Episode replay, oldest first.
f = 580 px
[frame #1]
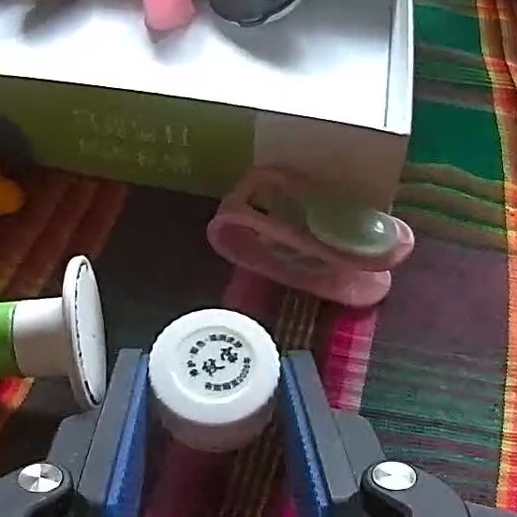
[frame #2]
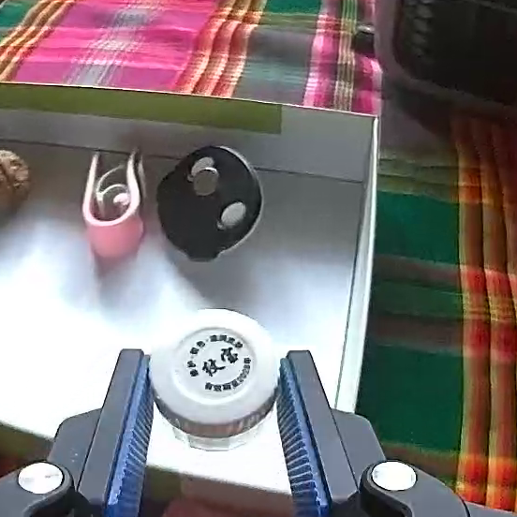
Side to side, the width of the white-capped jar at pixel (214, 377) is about 2.7 cm.
